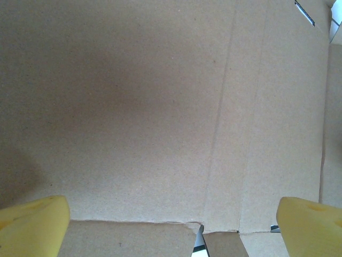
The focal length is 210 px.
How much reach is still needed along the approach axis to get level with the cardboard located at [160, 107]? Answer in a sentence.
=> In the pointing direction, the distance still to close between the jaws and the cardboard located at [160, 107] is 74 mm.
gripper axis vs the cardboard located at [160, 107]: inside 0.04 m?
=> yes
